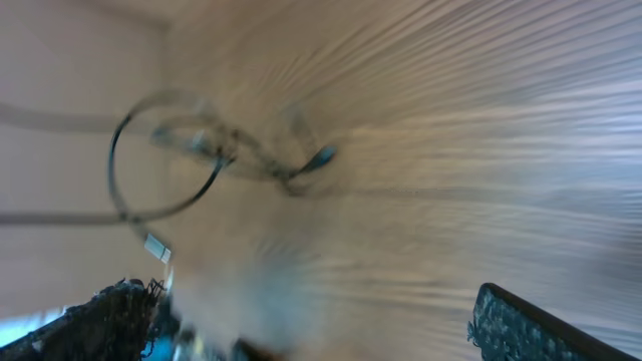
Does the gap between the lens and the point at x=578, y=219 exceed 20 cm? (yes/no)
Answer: yes
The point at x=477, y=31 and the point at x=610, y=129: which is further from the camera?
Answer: the point at x=477, y=31
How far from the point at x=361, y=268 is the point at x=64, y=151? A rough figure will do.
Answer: approximately 79 cm
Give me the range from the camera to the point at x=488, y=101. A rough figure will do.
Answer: approximately 28 cm
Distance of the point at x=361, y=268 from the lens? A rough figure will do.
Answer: approximately 39 cm
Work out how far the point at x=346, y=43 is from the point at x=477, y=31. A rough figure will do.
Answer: approximately 16 cm
